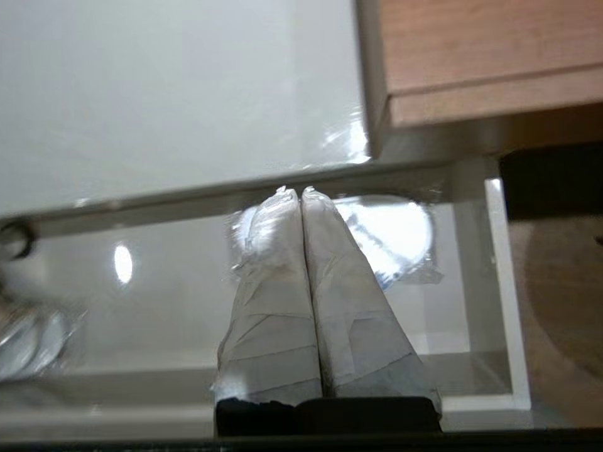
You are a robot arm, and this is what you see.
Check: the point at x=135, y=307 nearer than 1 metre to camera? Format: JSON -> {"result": true}
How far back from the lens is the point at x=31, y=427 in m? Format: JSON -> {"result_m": 0.494}
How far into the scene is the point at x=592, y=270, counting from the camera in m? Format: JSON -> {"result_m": 0.939}
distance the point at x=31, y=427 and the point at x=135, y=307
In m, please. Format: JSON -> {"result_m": 0.217}
